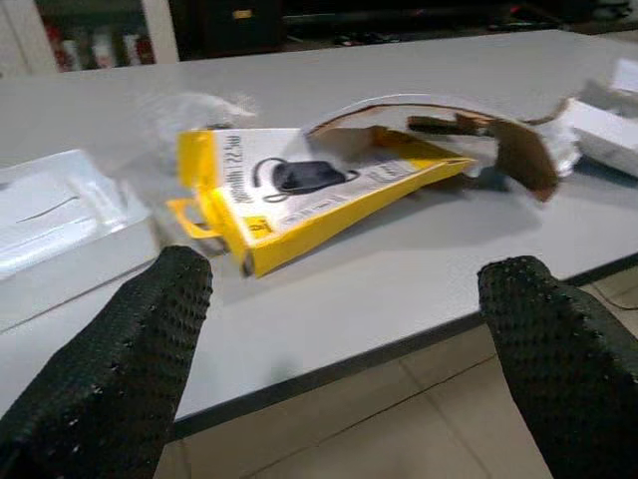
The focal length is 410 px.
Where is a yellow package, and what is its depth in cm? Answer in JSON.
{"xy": [299, 190], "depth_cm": 29.0}
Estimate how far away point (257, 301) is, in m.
0.24
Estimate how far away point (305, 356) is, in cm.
20.8
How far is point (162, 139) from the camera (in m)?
0.34
